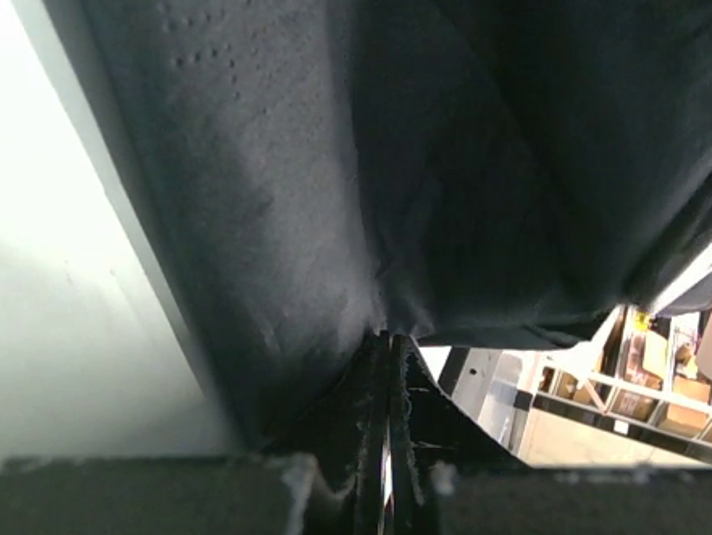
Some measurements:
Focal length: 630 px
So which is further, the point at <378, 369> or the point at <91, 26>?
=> The point at <378, 369> is the more distant one.
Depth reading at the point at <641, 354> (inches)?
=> It's about 158.7 inches away.
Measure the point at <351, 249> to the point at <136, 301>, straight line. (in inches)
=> approx 1.7 inches
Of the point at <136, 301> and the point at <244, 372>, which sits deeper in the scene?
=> Looks like the point at <244, 372>.
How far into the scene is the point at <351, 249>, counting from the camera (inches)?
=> Looks like 4.4 inches.
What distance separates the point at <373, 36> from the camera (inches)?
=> 4.0 inches or so.
